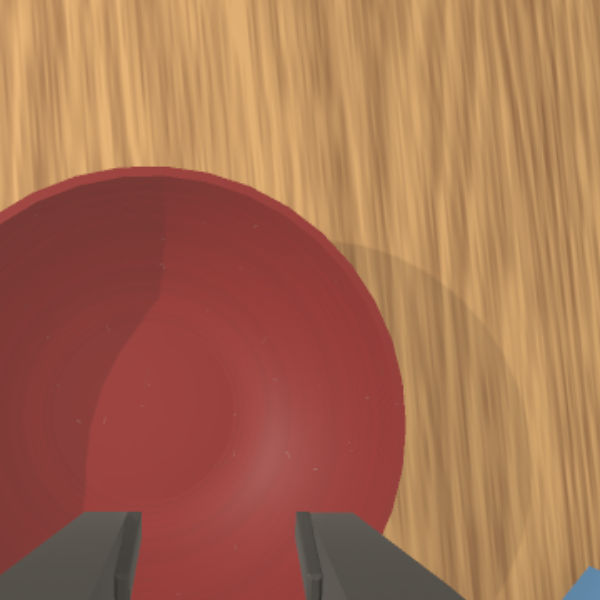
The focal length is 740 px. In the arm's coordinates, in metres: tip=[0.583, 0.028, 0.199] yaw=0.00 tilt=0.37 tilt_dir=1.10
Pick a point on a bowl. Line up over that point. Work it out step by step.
Bowl: pixel (140, 387)
Where the gripper would land: (141, 419)
Offset right in the image ≈ -0.001 m
Offset up in the image ≈ 0.011 m
Image right, in the arm's axes = (cos(yaw), sin(yaw)) = (cos(0.00), sin(0.00)) = (1.000, 0.000)
Image up, in the arm's axes = (-sin(yaw), cos(yaw)) = (0.000, 1.000)
Move = offset right × image right + offset up × image up = -0.001 × (1.000, 0.000) + 0.011 × (0.000, 1.000) = (-0.001, 0.011) m
New position = tip + move = (0.583, 0.028) + (-0.001, 0.011) = (0.582, 0.039) m
Distance to move = √((-0.001)² + 0.011²) = 0.011 m
Lined up before the move (within 0.02 m)? 0.011 < 0.02, so yes
